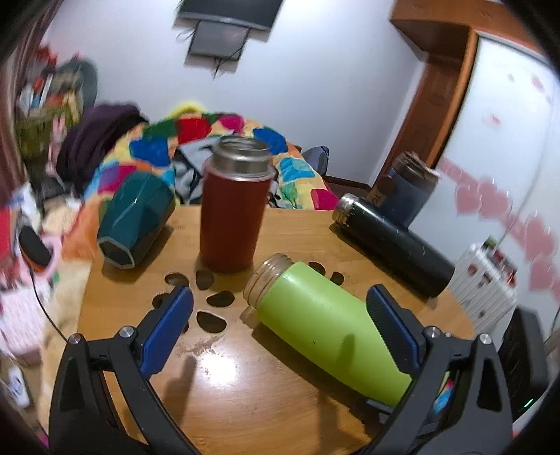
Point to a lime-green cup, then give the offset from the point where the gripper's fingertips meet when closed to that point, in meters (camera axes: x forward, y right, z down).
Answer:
[325, 325], offset (0.004, 0.031, 0.033)

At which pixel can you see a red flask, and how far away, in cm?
[233,206], 17.1 cm

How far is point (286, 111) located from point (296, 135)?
27.4cm

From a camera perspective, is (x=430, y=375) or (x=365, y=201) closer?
(x=430, y=375)

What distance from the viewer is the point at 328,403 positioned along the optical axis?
0.129 meters

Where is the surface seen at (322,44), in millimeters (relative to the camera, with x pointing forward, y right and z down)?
(1358, 377, -1611)

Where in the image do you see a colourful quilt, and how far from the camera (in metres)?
(216, 132), 0.717 metres

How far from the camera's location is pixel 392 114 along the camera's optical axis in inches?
80.36

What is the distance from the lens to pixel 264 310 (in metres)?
0.153

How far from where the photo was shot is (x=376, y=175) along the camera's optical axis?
2526 mm

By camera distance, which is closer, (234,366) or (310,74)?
(234,366)

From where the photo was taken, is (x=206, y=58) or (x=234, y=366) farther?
(x=206, y=58)

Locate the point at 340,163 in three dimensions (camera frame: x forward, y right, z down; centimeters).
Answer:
(230.8, 68.8, -72.4)

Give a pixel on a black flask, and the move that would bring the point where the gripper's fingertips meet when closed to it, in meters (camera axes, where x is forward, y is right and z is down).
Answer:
(391,241), offset (0.148, 0.160, -0.015)

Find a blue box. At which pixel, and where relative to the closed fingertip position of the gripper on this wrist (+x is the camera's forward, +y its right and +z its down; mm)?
(408, 189), offset (158, 199, -93)

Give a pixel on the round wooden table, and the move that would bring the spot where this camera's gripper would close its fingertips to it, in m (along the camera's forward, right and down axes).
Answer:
(245,395), offset (-0.006, -0.026, 0.092)

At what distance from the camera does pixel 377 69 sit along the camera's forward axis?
5.312ft

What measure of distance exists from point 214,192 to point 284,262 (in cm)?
7.8

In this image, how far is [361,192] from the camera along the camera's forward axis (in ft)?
8.416

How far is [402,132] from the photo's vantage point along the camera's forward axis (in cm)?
208.4

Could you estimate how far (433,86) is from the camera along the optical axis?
1550 mm

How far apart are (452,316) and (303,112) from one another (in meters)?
1.963

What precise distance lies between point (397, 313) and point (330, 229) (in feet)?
0.878
